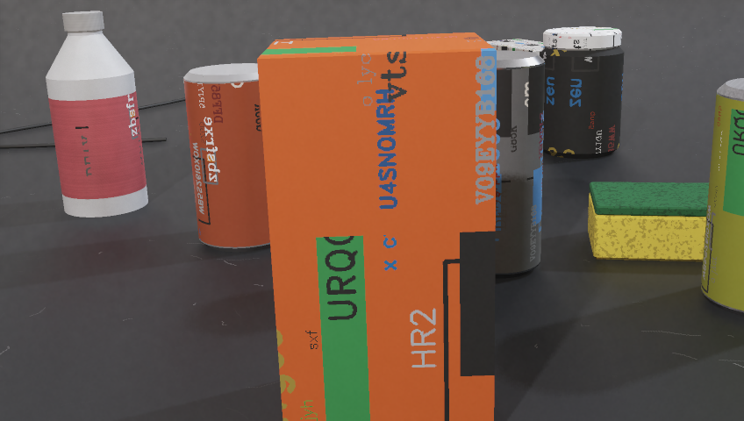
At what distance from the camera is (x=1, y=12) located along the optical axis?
338.7cm

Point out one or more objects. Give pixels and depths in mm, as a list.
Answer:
- jar (582, 91): 802 mm
- sponge (647, 220): 552 mm

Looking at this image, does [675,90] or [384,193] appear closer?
[384,193]

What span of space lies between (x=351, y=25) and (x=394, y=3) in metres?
0.890

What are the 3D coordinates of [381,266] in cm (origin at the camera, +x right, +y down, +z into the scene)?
(0.4, 2.2, 34.3)

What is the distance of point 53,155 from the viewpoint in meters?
0.917

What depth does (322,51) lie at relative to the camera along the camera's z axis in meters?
0.329

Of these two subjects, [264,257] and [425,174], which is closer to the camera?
[425,174]

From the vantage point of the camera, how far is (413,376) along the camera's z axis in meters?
0.357

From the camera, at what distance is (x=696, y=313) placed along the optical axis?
0.480m

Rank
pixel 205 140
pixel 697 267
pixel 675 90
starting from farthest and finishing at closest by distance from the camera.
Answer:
1. pixel 675 90
2. pixel 205 140
3. pixel 697 267

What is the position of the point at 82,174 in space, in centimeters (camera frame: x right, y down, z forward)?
(-22.7, -2.8, 68.6)

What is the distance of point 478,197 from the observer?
33.5 centimetres

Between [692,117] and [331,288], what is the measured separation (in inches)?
30.21

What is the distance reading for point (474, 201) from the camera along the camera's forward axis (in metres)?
0.335

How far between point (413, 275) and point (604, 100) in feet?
1.702

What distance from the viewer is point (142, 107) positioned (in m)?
1.170
